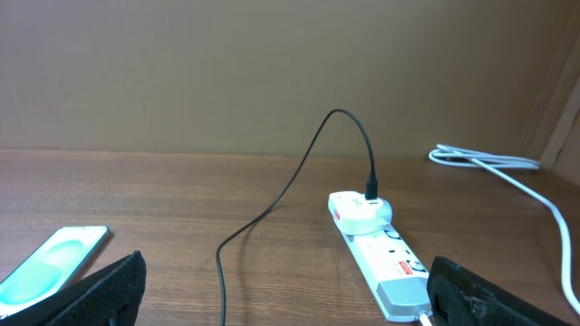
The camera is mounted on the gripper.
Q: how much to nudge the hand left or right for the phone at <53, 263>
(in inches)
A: I'd say 10.6in to the left.
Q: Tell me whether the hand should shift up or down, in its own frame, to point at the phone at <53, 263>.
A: Go down.
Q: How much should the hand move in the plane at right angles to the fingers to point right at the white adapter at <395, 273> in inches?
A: Shift it 4.5in to the right and 6.5in down.
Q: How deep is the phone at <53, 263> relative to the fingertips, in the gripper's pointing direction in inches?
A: That'd be 7.1in.
